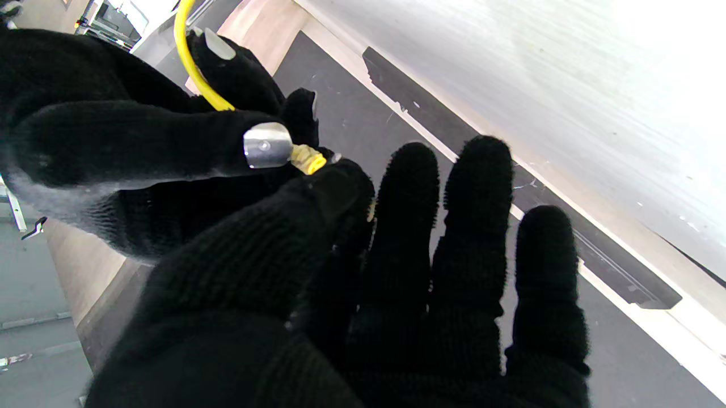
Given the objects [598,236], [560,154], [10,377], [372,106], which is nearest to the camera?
[560,154]

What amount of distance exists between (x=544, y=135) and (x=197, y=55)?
30.5 cm

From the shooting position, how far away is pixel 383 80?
1.800ft

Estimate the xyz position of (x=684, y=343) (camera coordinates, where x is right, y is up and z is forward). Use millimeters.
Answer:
(399, -169, 374)

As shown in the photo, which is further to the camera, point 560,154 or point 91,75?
point 560,154

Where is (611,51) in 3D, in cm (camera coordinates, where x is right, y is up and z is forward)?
(12.3, 7.7, 15.1)

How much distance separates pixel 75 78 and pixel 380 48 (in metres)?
0.448

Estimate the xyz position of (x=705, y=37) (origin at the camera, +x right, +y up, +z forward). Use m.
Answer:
(0.129, 0.063, 0.112)

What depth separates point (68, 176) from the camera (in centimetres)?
8.5

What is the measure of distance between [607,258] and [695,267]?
0.087m

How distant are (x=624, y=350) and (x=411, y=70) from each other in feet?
1.563

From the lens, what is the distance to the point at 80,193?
92 mm

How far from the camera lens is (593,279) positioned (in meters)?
0.413

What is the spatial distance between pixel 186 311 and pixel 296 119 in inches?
4.04

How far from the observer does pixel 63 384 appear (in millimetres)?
1617

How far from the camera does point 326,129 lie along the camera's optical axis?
0.603 meters

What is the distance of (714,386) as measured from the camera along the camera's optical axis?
363 mm

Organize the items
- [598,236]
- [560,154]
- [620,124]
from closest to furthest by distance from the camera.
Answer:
[620,124] → [560,154] → [598,236]

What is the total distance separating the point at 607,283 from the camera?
0.406 metres

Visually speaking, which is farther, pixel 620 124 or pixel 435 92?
pixel 435 92

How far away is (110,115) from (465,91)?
1.121 ft

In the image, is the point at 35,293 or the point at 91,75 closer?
the point at 91,75

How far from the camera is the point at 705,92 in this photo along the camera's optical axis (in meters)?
0.133
